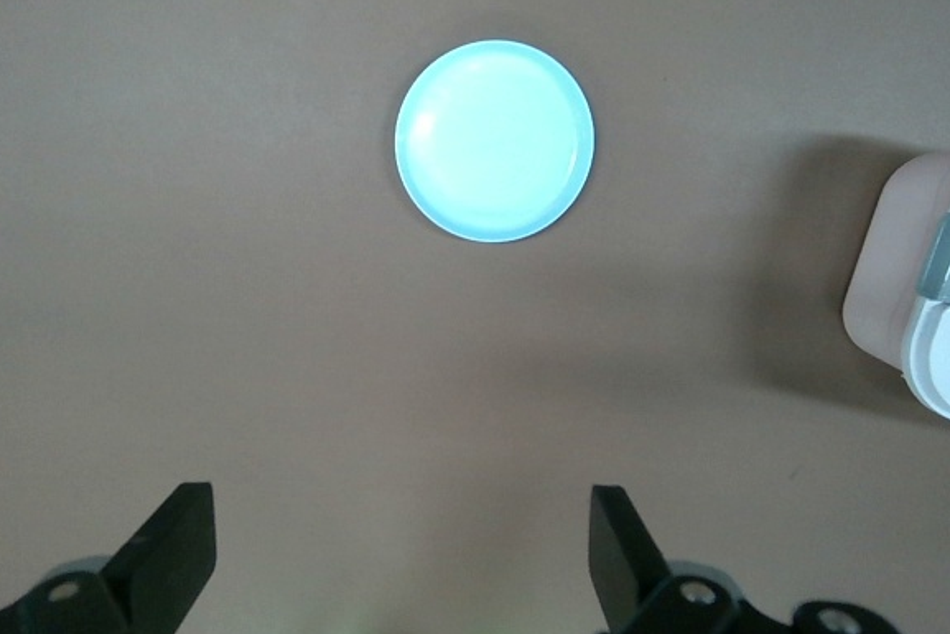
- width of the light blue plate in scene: 18.6 cm
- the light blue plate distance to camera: 60.5 cm
